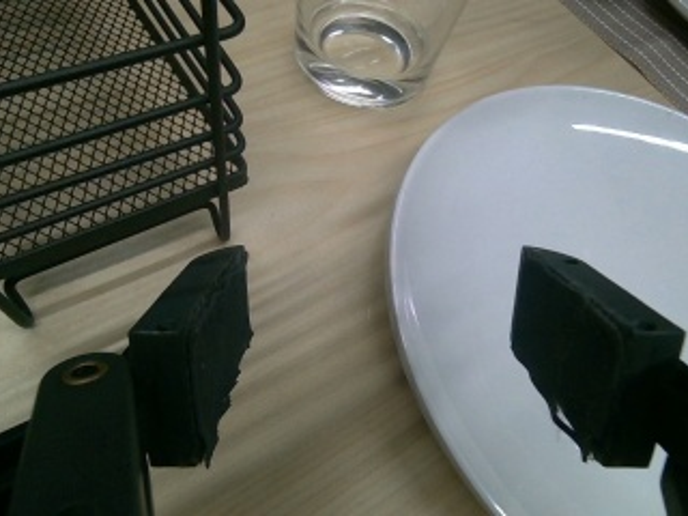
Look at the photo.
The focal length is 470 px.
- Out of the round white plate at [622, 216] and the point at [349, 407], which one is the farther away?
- The round white plate at [622, 216]
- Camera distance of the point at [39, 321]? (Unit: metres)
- Approximately 0.138 m
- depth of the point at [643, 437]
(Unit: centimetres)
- Approximately 7.1 cm
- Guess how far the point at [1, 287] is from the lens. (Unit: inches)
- Approximately 5.5 in
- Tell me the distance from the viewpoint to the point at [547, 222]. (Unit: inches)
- Approximately 7.3 in
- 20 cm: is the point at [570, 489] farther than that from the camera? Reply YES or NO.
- NO
